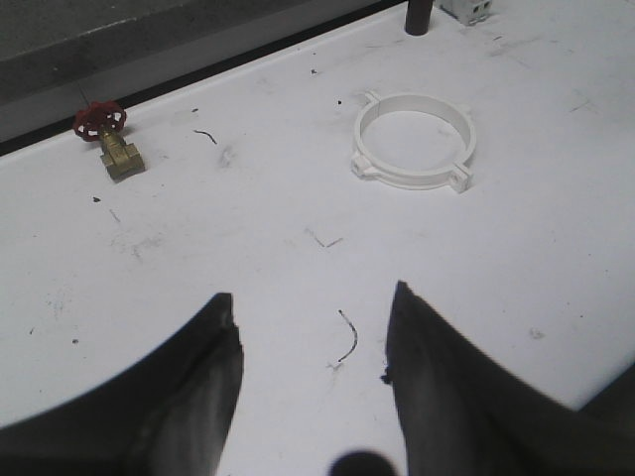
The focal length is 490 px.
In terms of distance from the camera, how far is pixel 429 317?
0.347ft

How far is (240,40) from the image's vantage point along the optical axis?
22.66 inches

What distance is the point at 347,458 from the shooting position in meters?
0.320

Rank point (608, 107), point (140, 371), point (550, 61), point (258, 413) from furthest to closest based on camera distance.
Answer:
point (550, 61) → point (608, 107) → point (258, 413) → point (140, 371)

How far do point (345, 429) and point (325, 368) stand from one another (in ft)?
0.145

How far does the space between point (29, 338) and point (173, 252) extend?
12.3 cm

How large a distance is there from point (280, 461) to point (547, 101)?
45.1 centimetres

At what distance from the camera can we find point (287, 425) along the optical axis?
0.333 m

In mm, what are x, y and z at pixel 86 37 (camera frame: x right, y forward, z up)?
(-219, 465, 169)

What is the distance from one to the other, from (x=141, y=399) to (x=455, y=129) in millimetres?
486

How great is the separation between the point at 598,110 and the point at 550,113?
52mm

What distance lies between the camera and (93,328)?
38.0 centimetres

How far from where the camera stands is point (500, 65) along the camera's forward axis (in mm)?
577

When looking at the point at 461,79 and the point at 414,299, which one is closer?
the point at 414,299

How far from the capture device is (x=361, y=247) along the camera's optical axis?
1.383 ft

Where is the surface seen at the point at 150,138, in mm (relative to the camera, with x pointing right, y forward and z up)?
(-176, 511, 81)

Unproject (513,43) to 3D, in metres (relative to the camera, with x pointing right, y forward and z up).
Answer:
(0.241, 0.605, 0.213)

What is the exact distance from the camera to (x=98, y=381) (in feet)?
1.164

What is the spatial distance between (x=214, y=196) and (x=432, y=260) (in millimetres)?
208

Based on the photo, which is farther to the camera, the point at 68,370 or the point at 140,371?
the point at 68,370

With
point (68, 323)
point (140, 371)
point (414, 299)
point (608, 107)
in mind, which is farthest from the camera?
point (608, 107)

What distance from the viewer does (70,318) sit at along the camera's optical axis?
1.265 feet

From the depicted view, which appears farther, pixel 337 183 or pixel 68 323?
pixel 337 183
